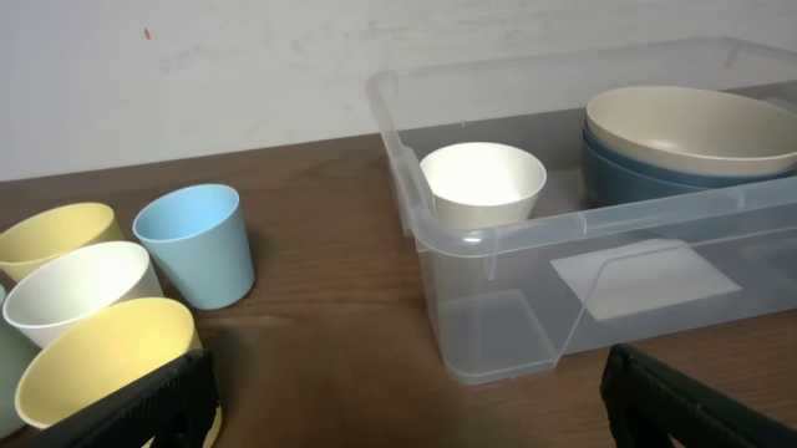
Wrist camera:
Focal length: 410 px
(1) Which way along the image's horizontal axis does the container at (582, 279) need to go to meet the pale yellow cup at (72, 225)? Reply with left or right.
Solution: Left.
(2) The blue bowl at (681, 178) is the target. Which way does the white cup at (101, 275) have to move in the image to reach it, right or left?
Solution: Right.
(3) If the robot picked up the pale yellow cup at (72, 225) and set it down at the container at (582, 279), would the object move farther from the camera or closer to the camera?
Solution: Closer.
(4) To land on the blue bowl at (681, 178), should the container at (582, 279) move up or down on screen?
Solution: Up.
(5) To get the white cup at (101, 275) to the blue bowl at (681, 178), which way does it have to go in the frame: down or up?
Solution: Up.
